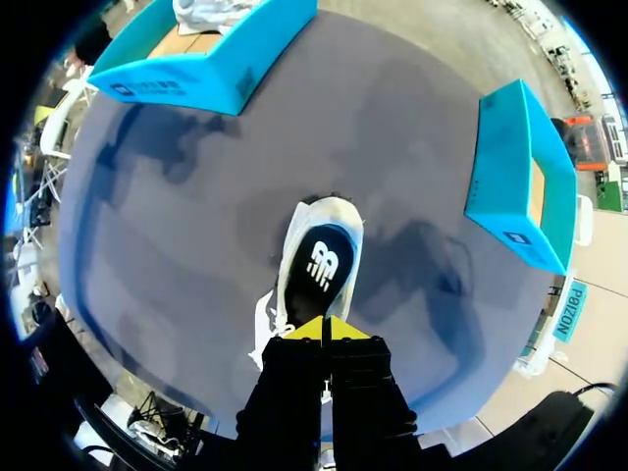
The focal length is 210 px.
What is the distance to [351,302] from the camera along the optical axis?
30.6cm

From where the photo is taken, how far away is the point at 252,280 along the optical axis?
0.923 feet

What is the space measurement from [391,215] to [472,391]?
659 mm

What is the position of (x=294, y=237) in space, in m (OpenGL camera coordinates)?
(-0.032, 0.003, -0.201)

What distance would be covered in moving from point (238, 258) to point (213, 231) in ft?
0.182

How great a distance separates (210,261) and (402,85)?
0.432 meters

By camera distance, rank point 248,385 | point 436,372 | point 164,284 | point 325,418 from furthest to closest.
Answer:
point 436,372
point 325,418
point 248,385
point 164,284

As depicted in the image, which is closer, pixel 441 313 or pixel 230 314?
pixel 230 314

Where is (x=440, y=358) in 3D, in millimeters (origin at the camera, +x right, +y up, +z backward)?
(249, -260, -354)

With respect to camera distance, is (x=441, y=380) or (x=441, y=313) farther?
(x=441, y=380)

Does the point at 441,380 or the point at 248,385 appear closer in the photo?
the point at 248,385

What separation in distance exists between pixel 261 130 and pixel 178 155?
5.61 inches

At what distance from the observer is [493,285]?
0.351 m

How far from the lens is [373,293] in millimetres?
308

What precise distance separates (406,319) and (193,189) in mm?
404

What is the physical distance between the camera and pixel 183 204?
253 mm

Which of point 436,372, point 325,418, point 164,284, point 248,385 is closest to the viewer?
point 164,284

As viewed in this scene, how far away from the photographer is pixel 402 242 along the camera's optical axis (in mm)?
304

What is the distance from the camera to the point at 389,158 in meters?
0.285

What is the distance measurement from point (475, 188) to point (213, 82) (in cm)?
42.8

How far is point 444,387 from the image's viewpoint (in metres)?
0.377

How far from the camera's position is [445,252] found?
1.045 ft

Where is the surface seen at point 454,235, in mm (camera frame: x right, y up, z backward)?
(225, 11, -317)
